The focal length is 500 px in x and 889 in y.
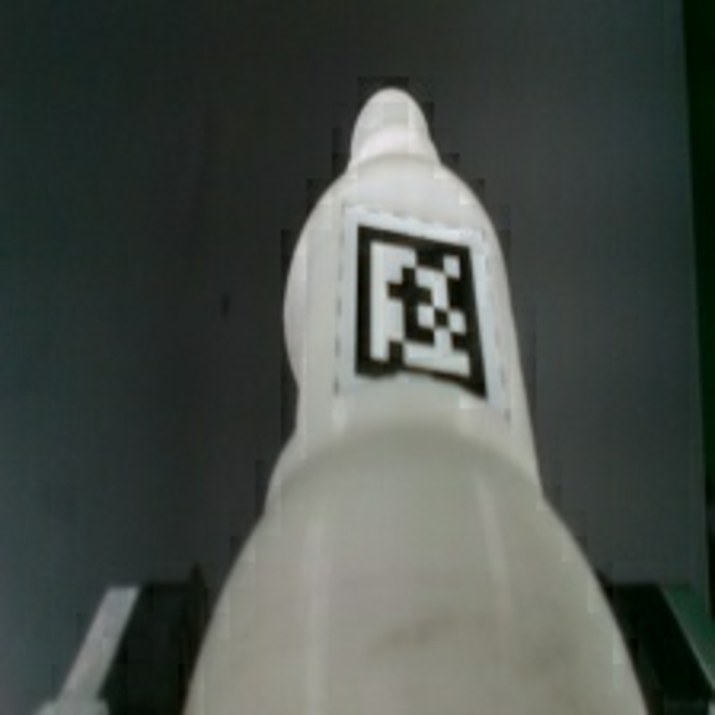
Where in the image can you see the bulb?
(400, 480)

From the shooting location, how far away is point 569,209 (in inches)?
10.11

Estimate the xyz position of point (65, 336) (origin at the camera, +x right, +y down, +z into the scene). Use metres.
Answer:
(-0.120, -0.003, 0.205)

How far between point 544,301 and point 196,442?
167mm

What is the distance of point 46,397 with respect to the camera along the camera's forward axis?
0.659 feet

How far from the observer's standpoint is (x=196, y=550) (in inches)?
8.11

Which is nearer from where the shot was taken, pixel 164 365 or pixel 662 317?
pixel 164 365

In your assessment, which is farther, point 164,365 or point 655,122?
point 655,122

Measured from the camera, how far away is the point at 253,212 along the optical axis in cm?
22.5

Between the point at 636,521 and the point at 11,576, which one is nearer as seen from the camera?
the point at 11,576

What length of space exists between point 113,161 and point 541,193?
0.655ft

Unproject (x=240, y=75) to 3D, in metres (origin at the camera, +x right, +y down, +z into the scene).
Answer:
(-0.055, -0.071, 0.230)

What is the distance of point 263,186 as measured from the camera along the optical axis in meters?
0.227

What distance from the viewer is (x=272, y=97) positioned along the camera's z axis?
232 mm

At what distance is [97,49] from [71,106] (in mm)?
18

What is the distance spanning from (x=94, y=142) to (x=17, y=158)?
0.097 ft

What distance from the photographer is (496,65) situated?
0.257m

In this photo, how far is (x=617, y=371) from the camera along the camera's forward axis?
25.3 cm
